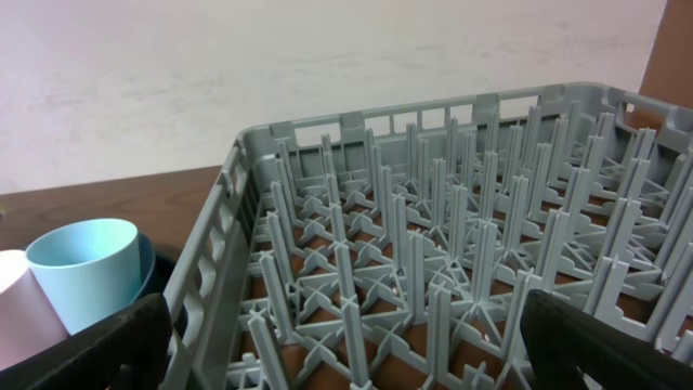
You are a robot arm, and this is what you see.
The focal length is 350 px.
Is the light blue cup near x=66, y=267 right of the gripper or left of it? left
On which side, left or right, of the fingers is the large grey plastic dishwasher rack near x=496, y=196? right
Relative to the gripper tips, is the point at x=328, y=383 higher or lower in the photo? lower
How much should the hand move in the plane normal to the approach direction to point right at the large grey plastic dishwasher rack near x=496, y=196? right by 17.0 cm and down by 9.6 cm
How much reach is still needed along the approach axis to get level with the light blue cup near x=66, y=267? 13.5 cm
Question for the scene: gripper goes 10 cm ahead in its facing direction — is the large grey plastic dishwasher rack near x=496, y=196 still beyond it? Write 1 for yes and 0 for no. 1
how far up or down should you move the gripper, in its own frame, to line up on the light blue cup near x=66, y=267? down by 8.3 cm
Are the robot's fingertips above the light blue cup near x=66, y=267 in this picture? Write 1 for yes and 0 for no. 0
